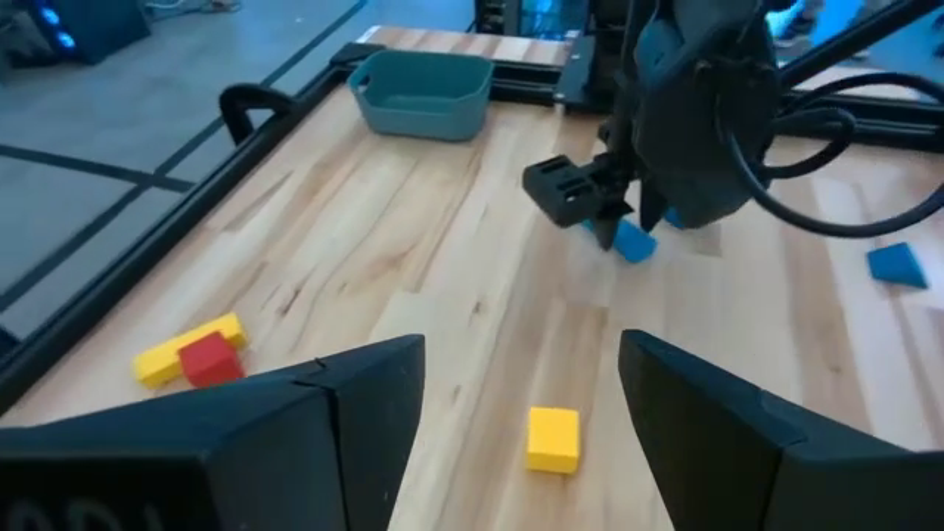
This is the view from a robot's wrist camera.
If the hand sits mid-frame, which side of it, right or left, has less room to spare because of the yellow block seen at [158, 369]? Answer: left
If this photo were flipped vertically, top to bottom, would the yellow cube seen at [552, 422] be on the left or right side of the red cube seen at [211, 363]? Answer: right
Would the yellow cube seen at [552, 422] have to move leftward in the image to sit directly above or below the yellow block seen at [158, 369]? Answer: yes
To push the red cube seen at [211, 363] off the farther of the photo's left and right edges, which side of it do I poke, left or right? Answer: left
